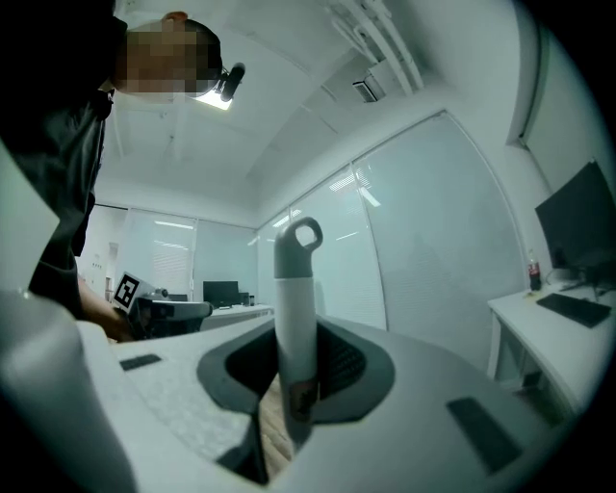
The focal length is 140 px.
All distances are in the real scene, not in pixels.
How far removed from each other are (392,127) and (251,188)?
2833mm

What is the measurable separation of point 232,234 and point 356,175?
225.5 cm

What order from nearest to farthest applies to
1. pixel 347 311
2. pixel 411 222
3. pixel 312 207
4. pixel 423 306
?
pixel 423 306, pixel 411 222, pixel 347 311, pixel 312 207

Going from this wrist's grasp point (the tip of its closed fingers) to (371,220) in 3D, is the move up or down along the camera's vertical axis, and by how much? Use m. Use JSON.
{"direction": "up", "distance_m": 0.285}

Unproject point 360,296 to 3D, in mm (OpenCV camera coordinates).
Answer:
(506, 463, 1263)

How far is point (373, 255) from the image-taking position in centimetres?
121.3

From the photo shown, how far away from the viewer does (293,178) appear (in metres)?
2.181

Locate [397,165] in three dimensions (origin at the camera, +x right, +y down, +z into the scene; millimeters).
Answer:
(831, -731, 1084)

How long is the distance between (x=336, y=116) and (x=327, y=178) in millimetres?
986

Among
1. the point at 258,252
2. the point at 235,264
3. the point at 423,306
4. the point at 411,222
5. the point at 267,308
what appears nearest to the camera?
the point at 423,306

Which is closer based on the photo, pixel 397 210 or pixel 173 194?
pixel 397 210

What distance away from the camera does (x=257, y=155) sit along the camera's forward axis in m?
2.477

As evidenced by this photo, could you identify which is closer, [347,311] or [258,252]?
[347,311]

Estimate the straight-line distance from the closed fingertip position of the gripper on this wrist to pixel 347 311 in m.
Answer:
1.425

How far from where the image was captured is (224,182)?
2.590m

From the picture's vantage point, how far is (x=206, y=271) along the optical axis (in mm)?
2065

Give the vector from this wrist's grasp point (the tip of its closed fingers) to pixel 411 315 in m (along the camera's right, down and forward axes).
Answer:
(0.826, 0.484, 0.815)

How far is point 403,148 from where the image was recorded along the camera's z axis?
103.4 centimetres

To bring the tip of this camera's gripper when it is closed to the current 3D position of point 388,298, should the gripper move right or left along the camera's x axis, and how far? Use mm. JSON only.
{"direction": "right", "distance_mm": 693}

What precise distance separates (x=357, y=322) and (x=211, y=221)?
264.4 centimetres

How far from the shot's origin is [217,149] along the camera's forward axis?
2.162 metres

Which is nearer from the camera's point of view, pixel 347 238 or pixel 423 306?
pixel 423 306

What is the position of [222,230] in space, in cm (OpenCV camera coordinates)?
(-149.1, -27.9, 240.1)

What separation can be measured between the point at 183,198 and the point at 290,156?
6.592 ft

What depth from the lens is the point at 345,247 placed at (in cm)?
144.2

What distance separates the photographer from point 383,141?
45.61 inches

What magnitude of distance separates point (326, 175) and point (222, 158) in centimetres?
217.9
